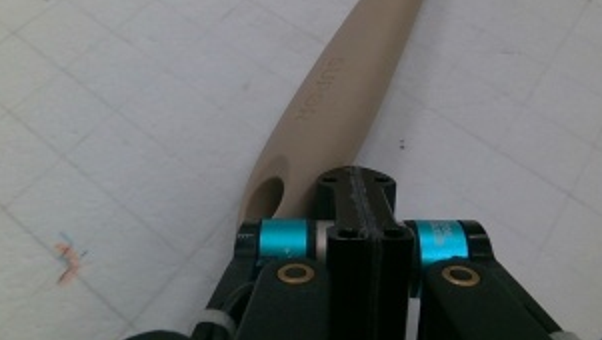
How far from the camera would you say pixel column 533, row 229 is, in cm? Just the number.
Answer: 11.7
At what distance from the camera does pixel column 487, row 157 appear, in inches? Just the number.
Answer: 5.0
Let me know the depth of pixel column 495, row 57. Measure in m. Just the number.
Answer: 0.143
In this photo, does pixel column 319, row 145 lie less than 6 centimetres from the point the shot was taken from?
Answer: no
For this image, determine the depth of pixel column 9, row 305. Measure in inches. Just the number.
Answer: 4.2
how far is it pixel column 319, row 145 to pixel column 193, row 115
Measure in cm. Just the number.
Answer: 5.0
